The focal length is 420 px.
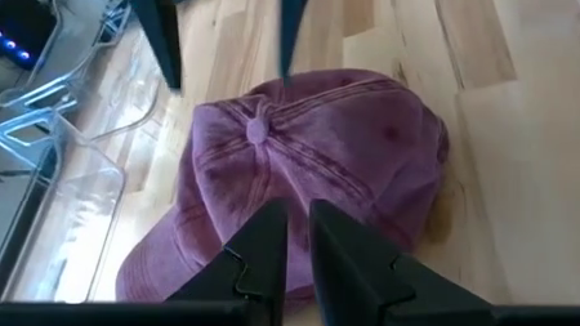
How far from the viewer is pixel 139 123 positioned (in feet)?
1.686

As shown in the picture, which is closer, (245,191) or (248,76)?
(245,191)

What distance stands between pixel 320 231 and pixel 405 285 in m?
0.028

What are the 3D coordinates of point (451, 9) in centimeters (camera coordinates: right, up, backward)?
(14.3, 13.6, -37.3)

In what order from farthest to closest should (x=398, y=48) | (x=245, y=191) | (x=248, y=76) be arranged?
1. (x=248, y=76)
2. (x=398, y=48)
3. (x=245, y=191)

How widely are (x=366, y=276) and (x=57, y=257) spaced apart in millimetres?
479

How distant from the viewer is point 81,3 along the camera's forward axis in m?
0.647

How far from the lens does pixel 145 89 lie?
54.8 cm

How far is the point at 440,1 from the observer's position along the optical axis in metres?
0.384

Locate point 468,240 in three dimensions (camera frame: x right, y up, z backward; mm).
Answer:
(112, -48, -270)

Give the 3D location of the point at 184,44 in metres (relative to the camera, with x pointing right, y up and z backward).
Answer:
(-0.146, 0.164, -0.565)

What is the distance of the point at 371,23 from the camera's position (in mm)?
411

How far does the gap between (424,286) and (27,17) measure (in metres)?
3.714

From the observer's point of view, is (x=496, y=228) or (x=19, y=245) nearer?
(x=496, y=228)

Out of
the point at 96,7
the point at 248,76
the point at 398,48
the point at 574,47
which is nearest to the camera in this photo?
the point at 574,47

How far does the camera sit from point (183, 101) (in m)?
0.494

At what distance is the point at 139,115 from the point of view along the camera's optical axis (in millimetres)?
520

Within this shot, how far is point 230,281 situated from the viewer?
0.208 ft

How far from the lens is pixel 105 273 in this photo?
1.332 ft

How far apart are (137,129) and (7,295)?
239mm

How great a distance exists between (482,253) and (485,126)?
9.3 centimetres

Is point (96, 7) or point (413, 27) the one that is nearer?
point (413, 27)

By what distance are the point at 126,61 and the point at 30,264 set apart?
0.315m
